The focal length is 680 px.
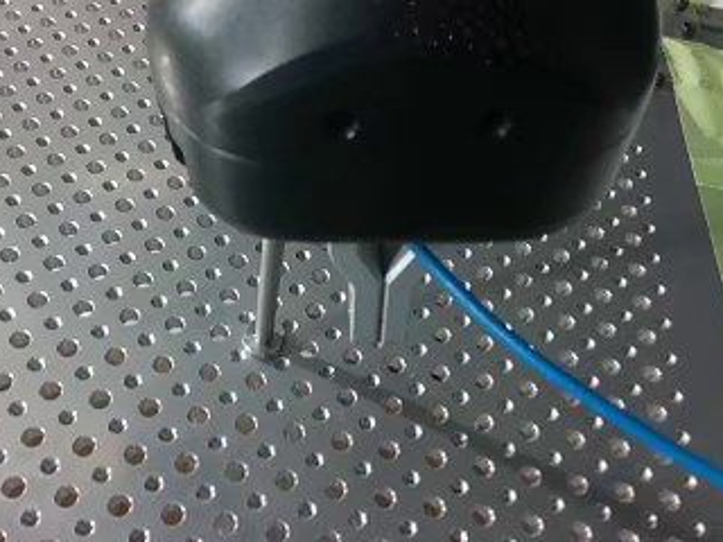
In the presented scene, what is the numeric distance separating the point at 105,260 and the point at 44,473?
0.099 meters

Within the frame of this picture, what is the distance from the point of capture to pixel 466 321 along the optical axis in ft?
1.076

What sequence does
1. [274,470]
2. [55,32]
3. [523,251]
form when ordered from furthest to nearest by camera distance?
[55,32]
[523,251]
[274,470]

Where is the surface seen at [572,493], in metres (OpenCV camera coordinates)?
(0.088, 0.093, 0.288)

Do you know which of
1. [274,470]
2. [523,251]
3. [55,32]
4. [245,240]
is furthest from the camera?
[55,32]

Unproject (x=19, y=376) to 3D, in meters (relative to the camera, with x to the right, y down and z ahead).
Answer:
(-0.140, 0.043, 0.275)

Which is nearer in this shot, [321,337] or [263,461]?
[263,461]

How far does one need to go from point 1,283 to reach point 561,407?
0.254 metres

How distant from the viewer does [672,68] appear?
0.462 meters

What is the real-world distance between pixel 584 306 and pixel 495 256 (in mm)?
49

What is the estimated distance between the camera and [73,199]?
1.079 feet

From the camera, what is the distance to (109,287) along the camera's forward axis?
30.4 centimetres

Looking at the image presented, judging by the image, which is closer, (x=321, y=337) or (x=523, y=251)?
(x=321, y=337)

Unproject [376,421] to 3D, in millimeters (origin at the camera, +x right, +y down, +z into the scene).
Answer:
(6, 64, 291)

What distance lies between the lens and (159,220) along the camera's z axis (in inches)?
12.97

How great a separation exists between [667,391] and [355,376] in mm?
145

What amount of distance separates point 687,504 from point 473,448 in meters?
0.092

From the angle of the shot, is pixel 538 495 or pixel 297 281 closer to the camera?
pixel 538 495

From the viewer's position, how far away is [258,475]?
269 mm

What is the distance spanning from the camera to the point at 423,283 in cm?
33.8

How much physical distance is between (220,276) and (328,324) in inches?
2.19

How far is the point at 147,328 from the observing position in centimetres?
29.6

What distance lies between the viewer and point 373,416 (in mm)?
292
